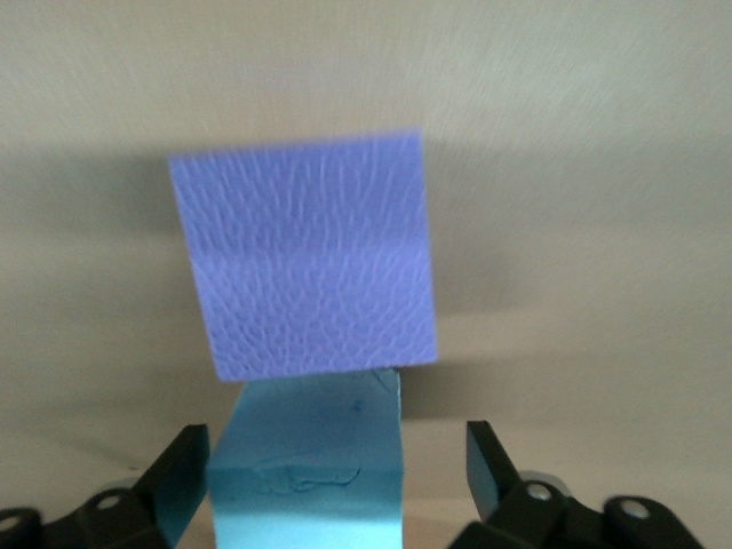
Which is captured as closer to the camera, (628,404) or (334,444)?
(334,444)

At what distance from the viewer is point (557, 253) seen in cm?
17.3

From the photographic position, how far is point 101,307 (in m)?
0.18

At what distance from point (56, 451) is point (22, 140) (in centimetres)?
14.0

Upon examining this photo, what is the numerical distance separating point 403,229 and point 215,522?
0.318 ft

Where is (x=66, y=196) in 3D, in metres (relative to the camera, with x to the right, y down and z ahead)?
(-0.115, -0.031, 0.167)

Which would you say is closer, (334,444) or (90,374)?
(334,444)

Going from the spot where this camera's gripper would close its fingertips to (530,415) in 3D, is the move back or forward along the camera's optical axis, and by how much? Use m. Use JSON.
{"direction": "forward", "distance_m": 0.033}

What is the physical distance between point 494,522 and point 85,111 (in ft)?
0.60

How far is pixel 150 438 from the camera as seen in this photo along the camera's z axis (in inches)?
7.93

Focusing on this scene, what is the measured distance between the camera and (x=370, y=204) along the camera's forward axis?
0.348 feet

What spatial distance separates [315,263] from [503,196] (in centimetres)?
8.9

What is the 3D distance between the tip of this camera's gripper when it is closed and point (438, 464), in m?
0.07

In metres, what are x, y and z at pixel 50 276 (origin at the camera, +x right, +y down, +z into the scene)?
(-0.128, 0.000, 0.177)

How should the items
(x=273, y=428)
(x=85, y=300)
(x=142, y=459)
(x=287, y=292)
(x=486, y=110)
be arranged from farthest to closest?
1. (x=142, y=459)
2. (x=85, y=300)
3. (x=486, y=110)
4. (x=273, y=428)
5. (x=287, y=292)

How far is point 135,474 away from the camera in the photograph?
207 millimetres

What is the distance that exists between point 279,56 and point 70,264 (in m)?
0.12

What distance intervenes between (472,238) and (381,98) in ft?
0.20

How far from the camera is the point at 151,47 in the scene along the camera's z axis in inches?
5.94

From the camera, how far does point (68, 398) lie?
19.5cm

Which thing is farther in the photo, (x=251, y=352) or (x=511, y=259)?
(x=511, y=259)

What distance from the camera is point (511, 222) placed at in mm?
169

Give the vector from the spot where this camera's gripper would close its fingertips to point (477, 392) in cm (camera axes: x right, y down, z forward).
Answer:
(5.8, -0.9, 2.9)

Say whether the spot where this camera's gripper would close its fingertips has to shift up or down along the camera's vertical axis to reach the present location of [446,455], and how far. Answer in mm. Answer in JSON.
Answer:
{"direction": "down", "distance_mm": 23}

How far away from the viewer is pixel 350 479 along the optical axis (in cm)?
12.0

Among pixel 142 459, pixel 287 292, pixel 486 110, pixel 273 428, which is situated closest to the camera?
pixel 287 292

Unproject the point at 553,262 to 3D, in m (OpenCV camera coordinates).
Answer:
(0.073, -0.005, 0.174)
